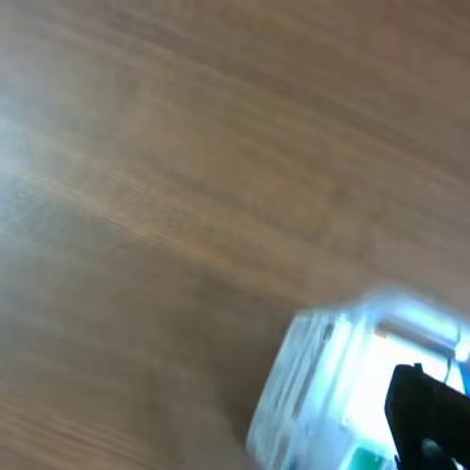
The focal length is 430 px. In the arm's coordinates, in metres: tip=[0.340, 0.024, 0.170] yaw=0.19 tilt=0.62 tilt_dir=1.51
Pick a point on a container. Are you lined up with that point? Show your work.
Container: pixel (320, 424)
Spot straight below the gripper: (135, 326)
Gap right in the picture ≈ 0.093 m
Gap up in the picture ≈ -0.046 m
Picture right, in the arm's axes = (cos(yaw), sin(yaw)) = (cos(0.19), sin(0.19)) = (0.982, 0.189)
Picture up, in the arm's axes = (-sin(yaw), cos(yaw)) = (-0.189, 0.982)
Move = gap right · picture right + gap up · picture up = 0.093 · (0.982, 0.189) + (-0.046) · (-0.189, 0.982) = (0.100, -0.028) m
New position = tip + move = (0.340, 0.024) + (0.100, -0.028) = (0.440, -0.004) m
Length of the move = √(0.100² + (-0.028)²) = 0.104 m
Lined up (within 0.02 m)? 0.104 ≥ 0.02, so no
